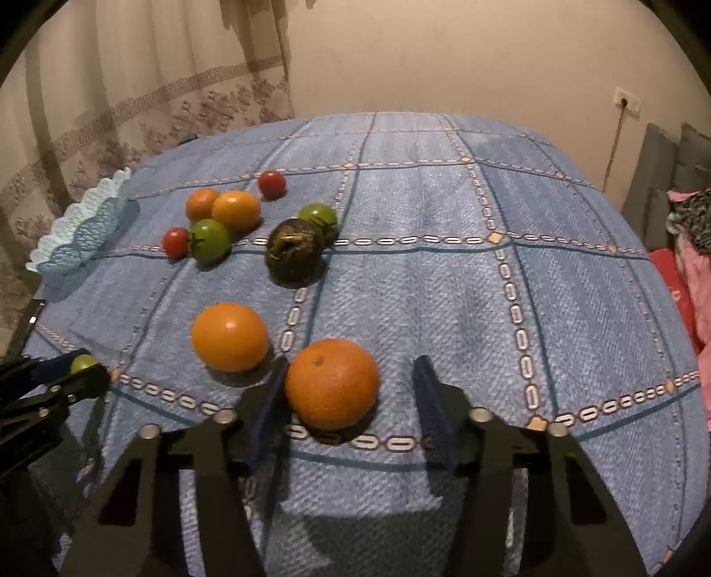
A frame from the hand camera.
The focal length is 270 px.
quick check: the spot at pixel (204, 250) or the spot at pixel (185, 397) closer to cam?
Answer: the spot at pixel (185, 397)
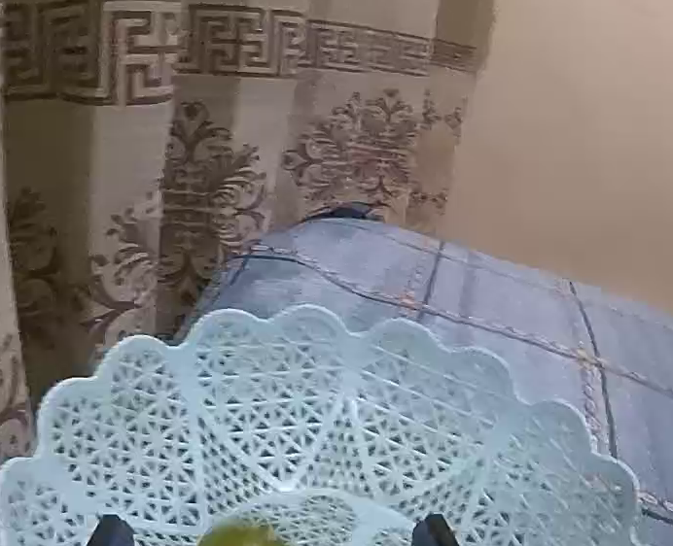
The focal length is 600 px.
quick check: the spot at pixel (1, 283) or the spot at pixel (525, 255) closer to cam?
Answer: the spot at pixel (1, 283)
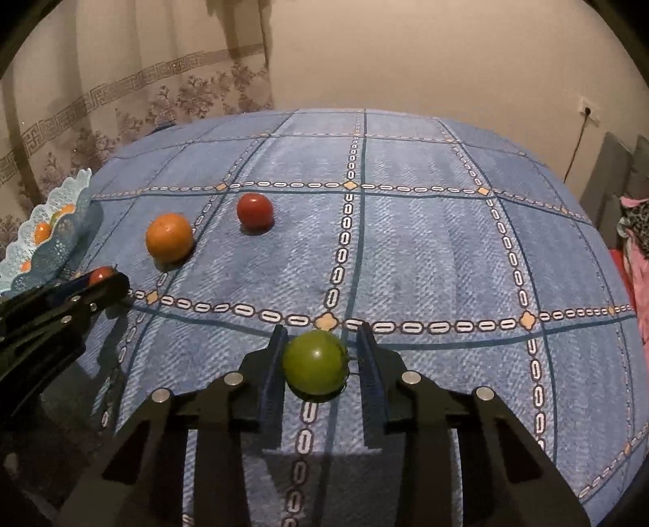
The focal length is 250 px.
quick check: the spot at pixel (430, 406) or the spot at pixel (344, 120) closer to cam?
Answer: the spot at pixel (430, 406)
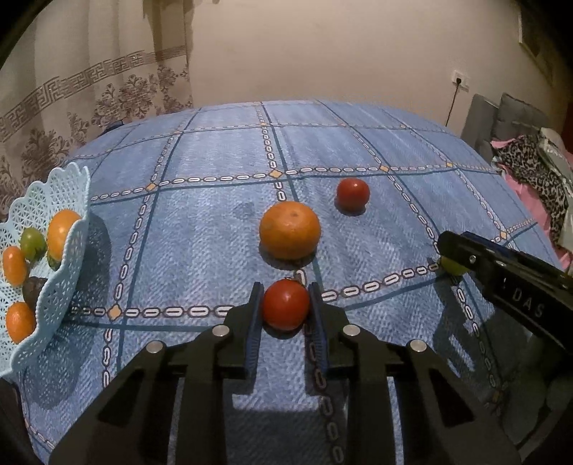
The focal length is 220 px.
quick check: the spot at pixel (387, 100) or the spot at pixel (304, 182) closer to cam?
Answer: the spot at pixel (304, 182)
